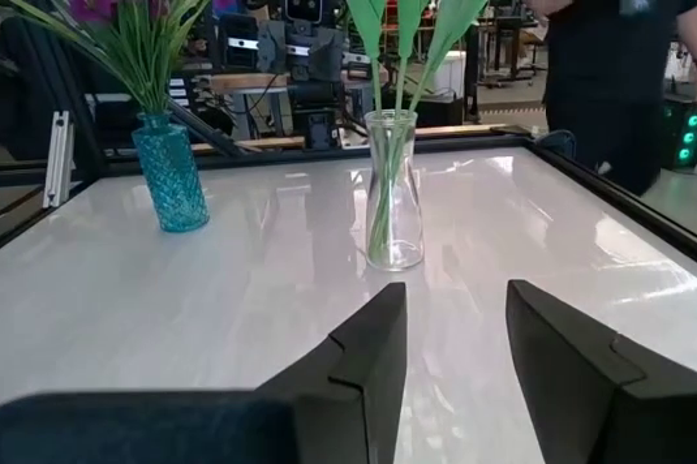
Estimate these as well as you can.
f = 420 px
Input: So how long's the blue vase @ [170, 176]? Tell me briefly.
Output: It measures roughly 133 millimetres.
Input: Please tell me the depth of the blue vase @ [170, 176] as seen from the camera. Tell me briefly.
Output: Roughly 464 millimetres from the viewpoint.
